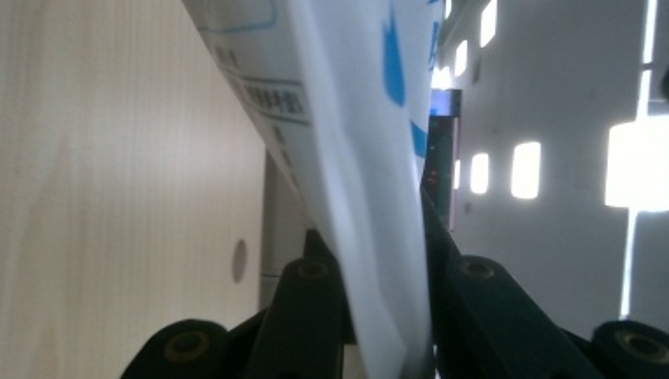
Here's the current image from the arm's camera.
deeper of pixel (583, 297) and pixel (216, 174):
pixel (583, 297)
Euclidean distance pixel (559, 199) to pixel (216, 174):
3.1 meters
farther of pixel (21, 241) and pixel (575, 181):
pixel (575, 181)
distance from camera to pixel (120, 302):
0.2 meters
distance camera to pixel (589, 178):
2.6 meters
